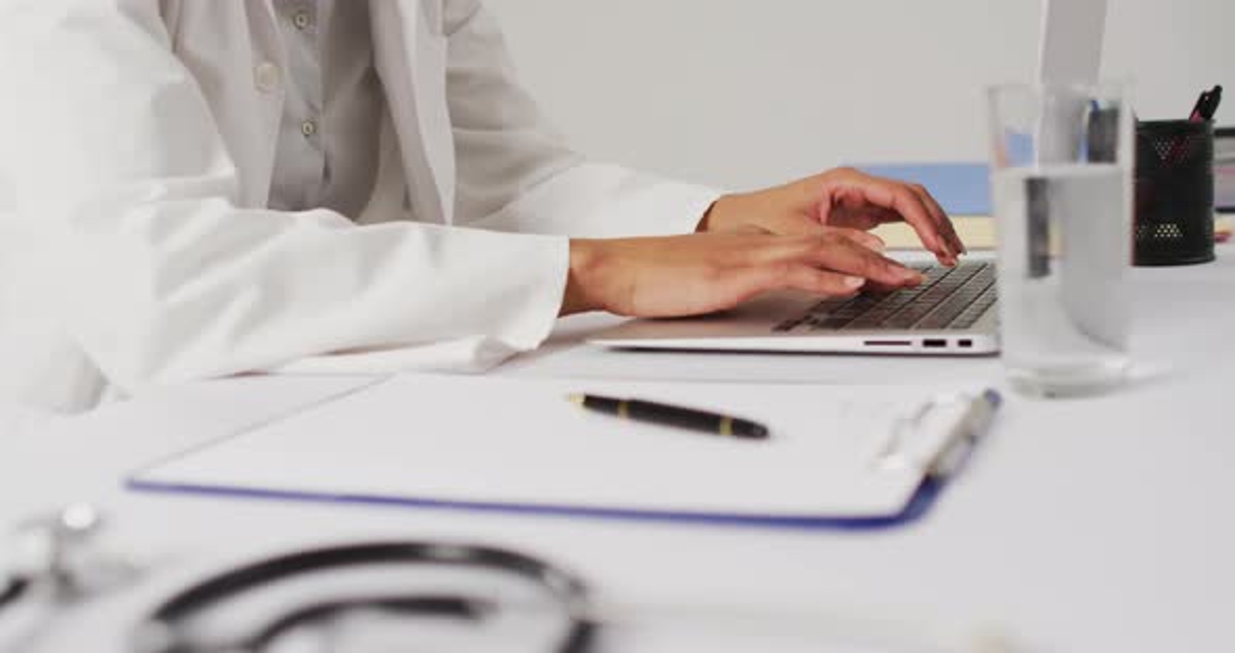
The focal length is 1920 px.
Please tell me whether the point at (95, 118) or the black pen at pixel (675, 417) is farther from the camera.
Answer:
The point at (95, 118).
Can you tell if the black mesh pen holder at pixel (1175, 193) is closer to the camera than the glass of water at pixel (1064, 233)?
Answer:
No.
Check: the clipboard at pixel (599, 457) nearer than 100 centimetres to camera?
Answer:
Yes.
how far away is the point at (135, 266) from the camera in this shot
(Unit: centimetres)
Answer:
98.5 centimetres.
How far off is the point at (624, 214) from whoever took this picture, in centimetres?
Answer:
144.6 centimetres.
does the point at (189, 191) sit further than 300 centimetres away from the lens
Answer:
No.
